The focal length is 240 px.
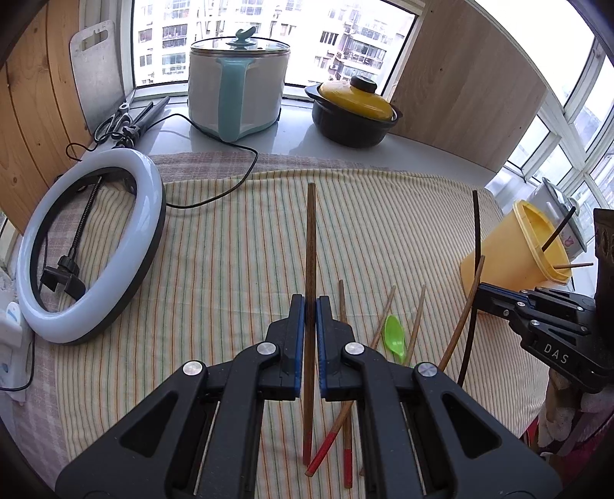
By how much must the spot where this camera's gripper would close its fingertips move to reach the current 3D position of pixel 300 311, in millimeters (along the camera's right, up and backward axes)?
(-3, 4, 27)

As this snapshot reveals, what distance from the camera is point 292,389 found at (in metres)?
0.065

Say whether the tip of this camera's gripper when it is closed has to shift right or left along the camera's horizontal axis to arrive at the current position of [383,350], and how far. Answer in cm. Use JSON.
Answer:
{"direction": "right", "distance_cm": 7.7}

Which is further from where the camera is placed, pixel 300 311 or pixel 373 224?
pixel 373 224

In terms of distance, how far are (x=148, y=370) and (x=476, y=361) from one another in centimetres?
37.5

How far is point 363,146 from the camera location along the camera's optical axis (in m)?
0.413

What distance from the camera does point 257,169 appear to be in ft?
1.029

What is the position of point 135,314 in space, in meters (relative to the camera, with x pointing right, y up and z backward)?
(-0.163, -0.068, -0.172)

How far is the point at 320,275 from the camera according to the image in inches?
9.74

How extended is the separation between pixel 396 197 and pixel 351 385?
33.5cm

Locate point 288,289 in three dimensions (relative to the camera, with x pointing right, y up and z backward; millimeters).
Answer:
(-19, -46, -230)

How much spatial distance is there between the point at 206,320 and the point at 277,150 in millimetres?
275

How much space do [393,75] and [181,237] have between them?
524 millimetres

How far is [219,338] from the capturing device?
18.7 cm

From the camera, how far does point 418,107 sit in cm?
44.2

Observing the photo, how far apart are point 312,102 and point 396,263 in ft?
1.388

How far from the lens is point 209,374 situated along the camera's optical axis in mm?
67

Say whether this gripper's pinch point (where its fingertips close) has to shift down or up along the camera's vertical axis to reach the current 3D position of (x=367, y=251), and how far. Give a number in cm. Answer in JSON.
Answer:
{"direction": "up", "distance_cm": 2.4}

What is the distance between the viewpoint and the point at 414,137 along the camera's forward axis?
0.515 metres

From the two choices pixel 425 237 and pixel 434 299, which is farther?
pixel 425 237

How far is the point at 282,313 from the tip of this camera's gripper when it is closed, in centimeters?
9.4

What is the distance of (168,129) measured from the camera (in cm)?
33.4

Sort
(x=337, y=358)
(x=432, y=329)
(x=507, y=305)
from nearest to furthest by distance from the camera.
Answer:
1. (x=337, y=358)
2. (x=507, y=305)
3. (x=432, y=329)

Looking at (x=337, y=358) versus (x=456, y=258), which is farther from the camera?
(x=456, y=258)

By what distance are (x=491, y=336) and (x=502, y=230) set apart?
0.522 feet

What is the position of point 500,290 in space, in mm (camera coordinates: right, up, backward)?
(159, -39, -144)

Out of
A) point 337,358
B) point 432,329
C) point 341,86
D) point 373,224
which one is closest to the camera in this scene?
point 337,358
